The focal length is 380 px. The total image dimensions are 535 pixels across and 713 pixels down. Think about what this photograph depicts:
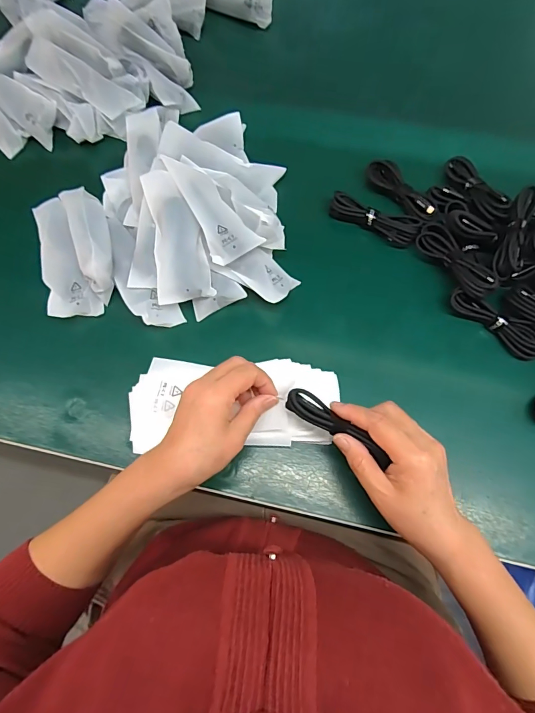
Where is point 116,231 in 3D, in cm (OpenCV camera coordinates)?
(-18.2, -15.1, 46.3)

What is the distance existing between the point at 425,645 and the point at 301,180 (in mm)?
481

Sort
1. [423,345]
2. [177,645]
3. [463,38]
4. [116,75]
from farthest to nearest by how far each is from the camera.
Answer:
1. [463,38]
2. [116,75]
3. [423,345]
4. [177,645]

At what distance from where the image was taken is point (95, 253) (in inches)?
16.71

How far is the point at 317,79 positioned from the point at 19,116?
421 millimetres

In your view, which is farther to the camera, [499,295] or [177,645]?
[499,295]

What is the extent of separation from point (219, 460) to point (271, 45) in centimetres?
62.6

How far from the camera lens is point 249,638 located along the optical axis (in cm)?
20.5

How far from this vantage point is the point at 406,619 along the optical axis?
0.22 metres

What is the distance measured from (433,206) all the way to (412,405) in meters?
0.24

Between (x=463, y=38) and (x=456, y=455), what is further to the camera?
(x=463, y=38)

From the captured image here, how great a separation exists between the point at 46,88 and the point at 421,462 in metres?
0.65

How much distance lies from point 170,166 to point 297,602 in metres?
0.44

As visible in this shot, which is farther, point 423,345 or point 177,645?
point 423,345

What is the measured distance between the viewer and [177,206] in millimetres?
423

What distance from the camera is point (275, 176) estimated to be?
1.601 ft

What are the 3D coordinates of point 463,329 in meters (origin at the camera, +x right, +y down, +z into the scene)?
(0.225, -0.031, 0.442)

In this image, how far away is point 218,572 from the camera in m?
0.24

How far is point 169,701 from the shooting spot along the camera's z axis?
6.96 inches

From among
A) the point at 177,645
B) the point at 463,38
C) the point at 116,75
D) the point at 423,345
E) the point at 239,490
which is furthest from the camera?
the point at 463,38

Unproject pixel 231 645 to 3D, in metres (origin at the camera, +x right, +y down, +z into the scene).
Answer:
(-0.019, 0.151, 0.200)

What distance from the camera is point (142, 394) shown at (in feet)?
1.30

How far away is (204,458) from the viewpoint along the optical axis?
311 mm
